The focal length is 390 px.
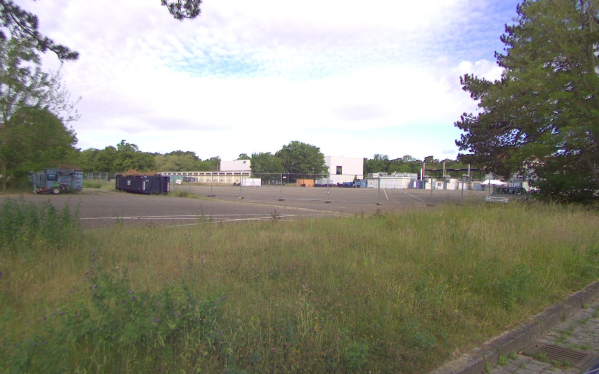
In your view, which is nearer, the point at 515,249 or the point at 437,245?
the point at 515,249

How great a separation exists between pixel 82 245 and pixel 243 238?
8.88 ft

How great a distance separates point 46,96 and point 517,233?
1053 inches

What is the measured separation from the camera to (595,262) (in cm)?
729

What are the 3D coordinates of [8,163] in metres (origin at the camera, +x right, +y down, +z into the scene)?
(-18.55, -1.46, 23.64)

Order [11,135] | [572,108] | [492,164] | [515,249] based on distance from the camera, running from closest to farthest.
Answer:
1. [515,249]
2. [11,135]
3. [572,108]
4. [492,164]

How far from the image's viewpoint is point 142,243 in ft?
20.7

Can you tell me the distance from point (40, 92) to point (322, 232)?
78.9ft

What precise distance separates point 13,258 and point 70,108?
984 inches

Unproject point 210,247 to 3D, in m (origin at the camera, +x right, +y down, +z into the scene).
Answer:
(-1.48, 0.98, 6.45)

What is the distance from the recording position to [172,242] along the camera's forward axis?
6459 mm

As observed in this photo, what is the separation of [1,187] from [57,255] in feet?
78.9

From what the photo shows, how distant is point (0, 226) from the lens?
15.7 ft

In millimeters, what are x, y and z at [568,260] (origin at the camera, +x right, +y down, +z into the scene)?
(4572, 1212, 7138)

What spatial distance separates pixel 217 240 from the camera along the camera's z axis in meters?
6.79

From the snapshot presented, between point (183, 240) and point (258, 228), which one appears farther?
point (258, 228)

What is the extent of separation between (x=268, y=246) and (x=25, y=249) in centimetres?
350

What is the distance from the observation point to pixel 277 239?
735 centimetres

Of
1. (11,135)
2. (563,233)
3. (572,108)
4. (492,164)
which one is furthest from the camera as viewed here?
(492,164)

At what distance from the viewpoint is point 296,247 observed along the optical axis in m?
6.84

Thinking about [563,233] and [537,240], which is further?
[563,233]

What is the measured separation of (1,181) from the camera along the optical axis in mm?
23409

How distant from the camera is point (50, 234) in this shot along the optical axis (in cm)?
547
